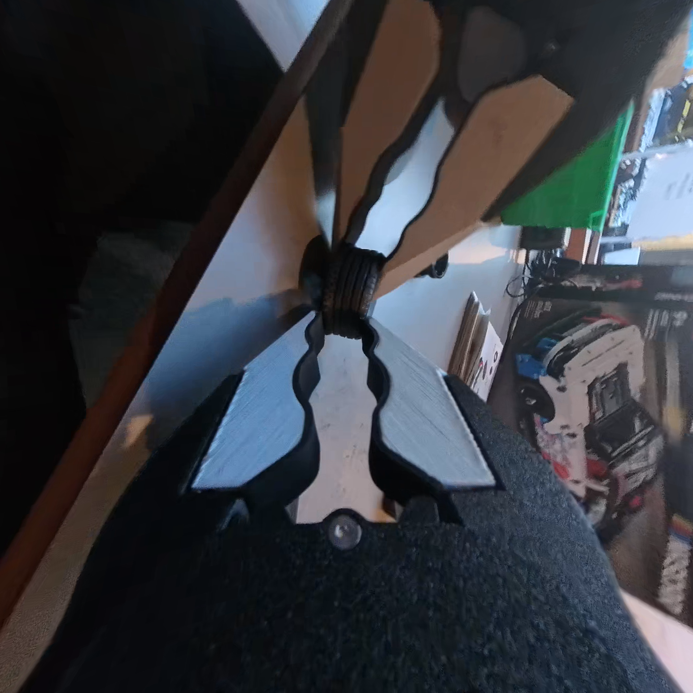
[request] How far is the box at [600, 393] from me, looking through this camera? I need it in centimeters.
[reply] 42.5
[request] What is the Euclidean distance between the box at [600, 393] and the surface at [575, 99]? I need it in centimeters.
[reply] 47.6
[request] what is distance between the surface at [644, 302] and the surface at [362, 172]
I need it in centimeters.
[reply] 54.4
[request] What's the length of the vector from the surface at [8, 146] to the surface at [495, 421]? I need it in centimeters.
[reply] 24.6
[request] At what distance from the camera does the surface at [575, 99] appear? I need it in centimeters.
[reply] 8.8
[request] What's the distance between the surface at [185, 77] and the surface at [480, 161]? I need it in centimeters.
[reply] 21.4
[request] I need to know which is nearer the camera, the surface at [495, 421] or the surface at [480, 161].
[reply] surface at [495, 421]
[request] Quick one: depth of the surface at [185, 77]? I need it in centimeters.
[reply] 19.5
